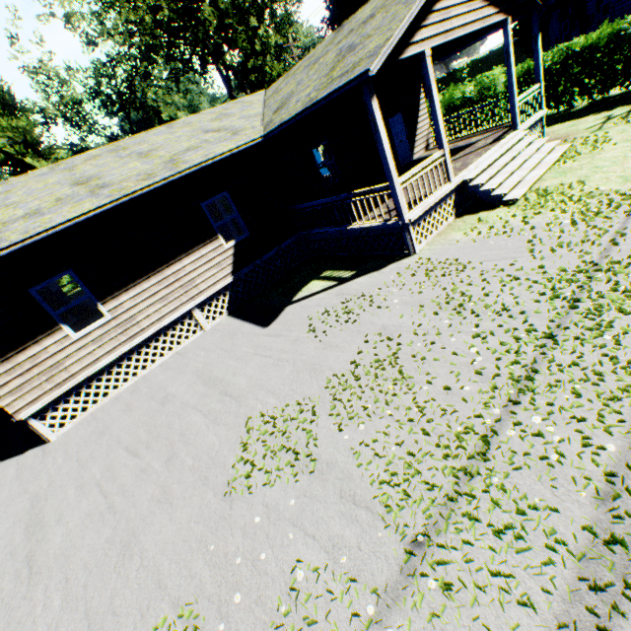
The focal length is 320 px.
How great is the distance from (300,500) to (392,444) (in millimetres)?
1440

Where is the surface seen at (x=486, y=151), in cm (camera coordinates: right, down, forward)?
(618, -593, 1140)

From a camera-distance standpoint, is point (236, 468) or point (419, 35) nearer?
point (236, 468)

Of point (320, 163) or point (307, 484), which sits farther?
point (320, 163)

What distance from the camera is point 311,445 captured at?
4.86 m

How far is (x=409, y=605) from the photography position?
2879 millimetres

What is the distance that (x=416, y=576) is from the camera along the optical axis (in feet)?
9.92

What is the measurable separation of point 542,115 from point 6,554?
67.9 ft

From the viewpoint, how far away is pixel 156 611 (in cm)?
373

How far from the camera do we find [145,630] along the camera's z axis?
3.61m

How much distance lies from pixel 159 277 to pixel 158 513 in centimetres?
663

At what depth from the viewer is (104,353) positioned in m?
8.92

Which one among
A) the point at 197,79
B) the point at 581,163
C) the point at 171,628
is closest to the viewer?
the point at 171,628

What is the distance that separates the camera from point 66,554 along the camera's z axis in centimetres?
502

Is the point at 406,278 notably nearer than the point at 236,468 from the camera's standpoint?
No

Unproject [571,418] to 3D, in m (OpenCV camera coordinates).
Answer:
(2.96, 1.19, 3.64)

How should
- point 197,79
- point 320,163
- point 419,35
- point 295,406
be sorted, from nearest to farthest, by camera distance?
point 295,406 → point 419,35 → point 320,163 → point 197,79

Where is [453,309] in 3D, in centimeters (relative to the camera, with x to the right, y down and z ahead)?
(269, -13, 617)

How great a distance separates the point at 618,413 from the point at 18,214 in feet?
40.1

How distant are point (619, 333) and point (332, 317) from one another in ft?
17.0

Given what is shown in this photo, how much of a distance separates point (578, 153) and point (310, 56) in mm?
10252

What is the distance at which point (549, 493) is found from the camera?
3150mm

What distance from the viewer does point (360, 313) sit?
754 cm
